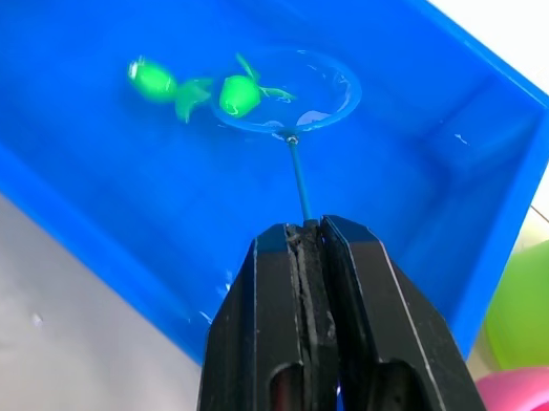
Q: How far back from the lens is the surface at (467, 204) (mm)? Answer in JSON.
A: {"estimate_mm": 207}
Q: Which is nearer to the camera, would you say: the surface at (384, 311) or the surface at (548, 100)? Answer in JSON.
A: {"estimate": "surface at (384, 311)"}
Q: Estimate the distance that separates the surface at (531, 113) and the surface at (384, 311). Report lengths in mm. Answer in JSON.
A: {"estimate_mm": 194}
Q: How far is the surface at (0, 282) from where the picture was taken (mm)? Answer in JSON.
A: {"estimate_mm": 172}
Q: Estimate how far the surface at (0, 282) lies from the surface at (532, 345) in the physical scene. Report lengths in mm. Answer in JSON.
A: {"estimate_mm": 242}
